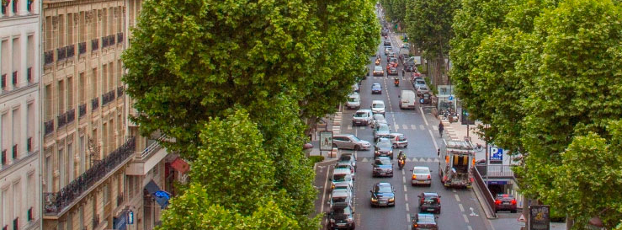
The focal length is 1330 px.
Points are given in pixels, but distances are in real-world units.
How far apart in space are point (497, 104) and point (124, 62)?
19484 millimetres

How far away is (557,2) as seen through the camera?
75.3 m

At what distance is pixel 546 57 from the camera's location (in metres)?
46.8

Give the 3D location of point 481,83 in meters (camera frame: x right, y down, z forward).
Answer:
(7.73, -1.41, 60.11)

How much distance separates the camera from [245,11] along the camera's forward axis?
4363cm

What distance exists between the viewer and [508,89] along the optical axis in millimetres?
58408

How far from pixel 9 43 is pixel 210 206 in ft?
43.3

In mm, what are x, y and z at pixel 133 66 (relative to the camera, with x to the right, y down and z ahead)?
(-6054, -1677, 45755)

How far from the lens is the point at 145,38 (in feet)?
149

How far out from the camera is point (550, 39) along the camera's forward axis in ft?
158

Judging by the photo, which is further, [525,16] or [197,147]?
[525,16]

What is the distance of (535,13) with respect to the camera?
6591cm

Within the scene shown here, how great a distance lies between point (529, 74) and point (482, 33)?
22130mm

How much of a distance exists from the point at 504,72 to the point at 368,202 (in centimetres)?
1805

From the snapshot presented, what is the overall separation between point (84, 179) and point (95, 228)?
383cm

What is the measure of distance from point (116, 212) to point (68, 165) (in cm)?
766

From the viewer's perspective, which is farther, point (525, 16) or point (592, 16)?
point (525, 16)

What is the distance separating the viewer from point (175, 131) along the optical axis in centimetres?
4514

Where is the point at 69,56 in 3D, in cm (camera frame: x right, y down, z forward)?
(-925, -227, 5147)

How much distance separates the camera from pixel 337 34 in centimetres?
4713
